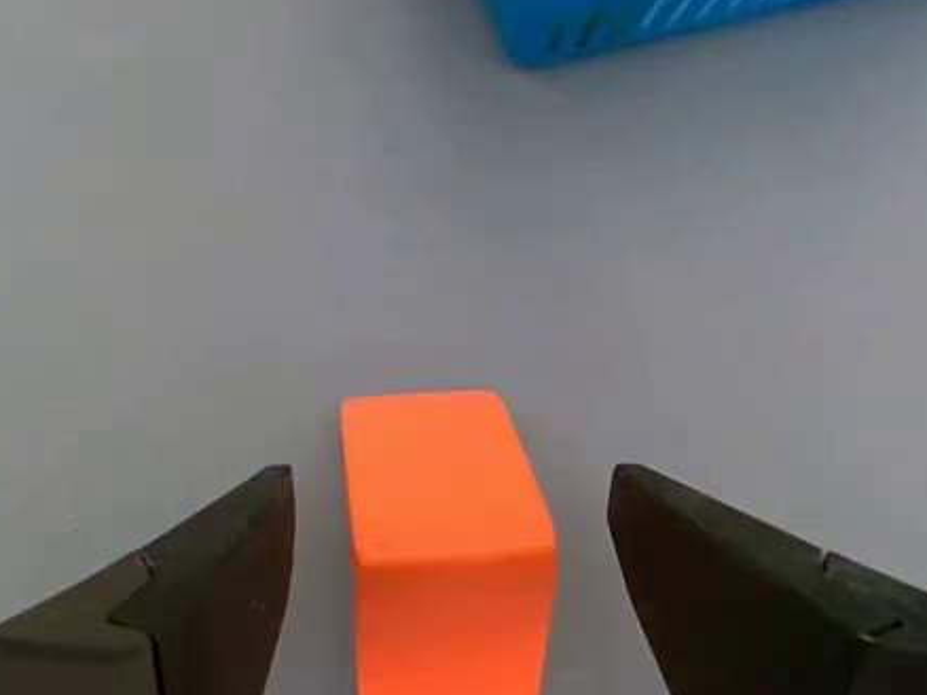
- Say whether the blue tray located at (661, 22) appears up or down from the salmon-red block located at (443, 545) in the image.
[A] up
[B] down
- A
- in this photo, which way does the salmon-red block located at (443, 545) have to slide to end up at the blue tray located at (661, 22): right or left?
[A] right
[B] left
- A
